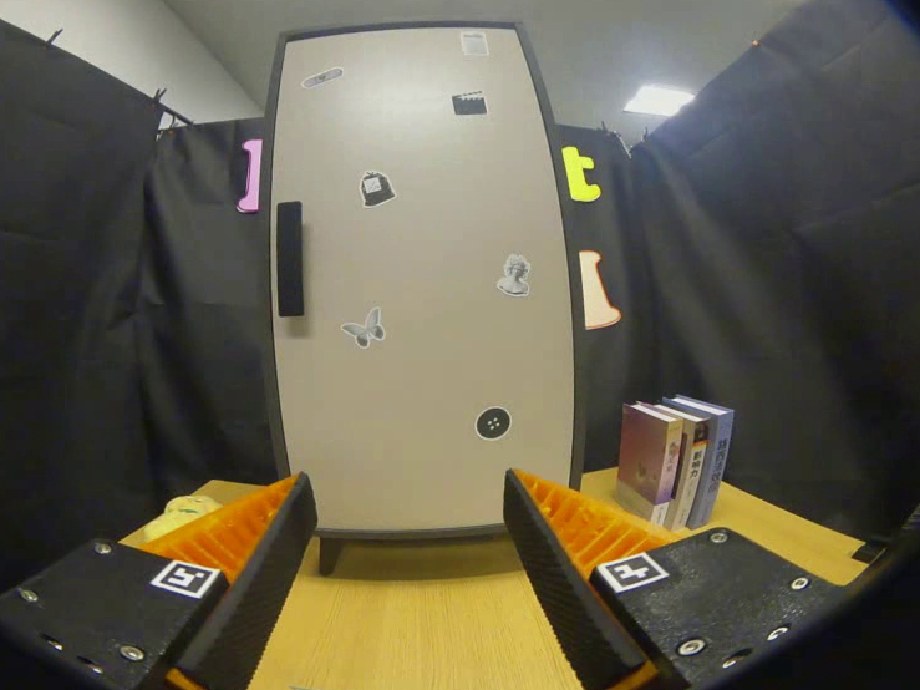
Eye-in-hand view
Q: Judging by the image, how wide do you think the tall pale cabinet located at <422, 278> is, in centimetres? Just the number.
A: 34
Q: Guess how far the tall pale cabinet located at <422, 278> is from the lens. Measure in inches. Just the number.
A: 17
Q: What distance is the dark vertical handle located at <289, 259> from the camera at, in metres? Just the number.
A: 0.43
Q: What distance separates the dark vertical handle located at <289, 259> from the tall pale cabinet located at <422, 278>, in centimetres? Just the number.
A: 15
